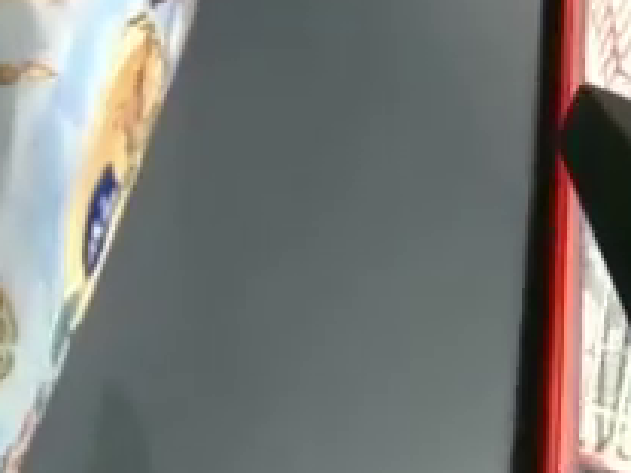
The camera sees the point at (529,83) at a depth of 359 mm.
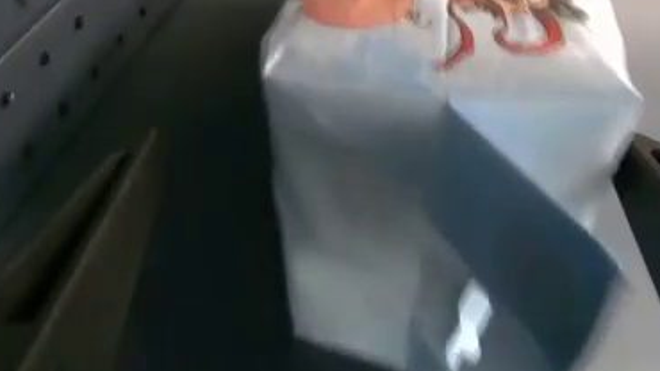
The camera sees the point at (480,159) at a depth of 96 mm.
